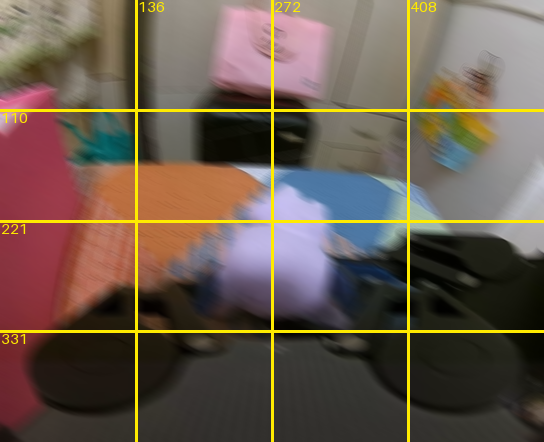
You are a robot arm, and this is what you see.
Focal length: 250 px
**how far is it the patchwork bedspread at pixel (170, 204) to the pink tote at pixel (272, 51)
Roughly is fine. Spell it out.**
six hundred twenty millimetres

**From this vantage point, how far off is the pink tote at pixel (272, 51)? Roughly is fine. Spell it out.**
six hundred twenty-two millimetres

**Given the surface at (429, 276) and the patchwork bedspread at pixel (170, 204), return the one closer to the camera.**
the surface at (429, 276)

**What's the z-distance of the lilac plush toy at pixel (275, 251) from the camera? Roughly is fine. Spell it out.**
one hundred twenty-nine millimetres

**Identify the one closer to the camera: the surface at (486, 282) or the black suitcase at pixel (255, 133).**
the surface at (486, 282)

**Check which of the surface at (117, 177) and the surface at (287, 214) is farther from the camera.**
the surface at (117, 177)

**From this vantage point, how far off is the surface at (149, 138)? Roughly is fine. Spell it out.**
nine hundred seventeen millimetres

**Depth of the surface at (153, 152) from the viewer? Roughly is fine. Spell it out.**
nine hundred thirty-nine millimetres

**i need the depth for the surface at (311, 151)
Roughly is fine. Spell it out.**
one thousand thirty-nine millimetres

